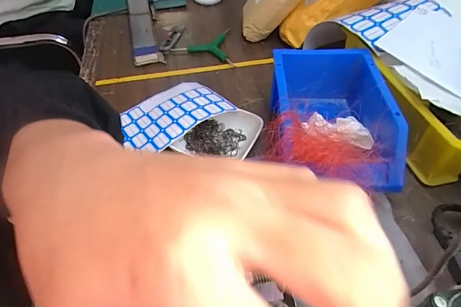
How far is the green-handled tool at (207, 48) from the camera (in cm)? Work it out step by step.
Opposite edges: (169, 50), (235, 65)
True span across the view ≈ 11.9 cm
Apparent span = √((235 - 169)² + (65 - 50)²) = 68 px
Focal length ≈ 320 px
Distance = focal length · true span / apparent span = 320 · 11.9 / 68 = 56.0 cm
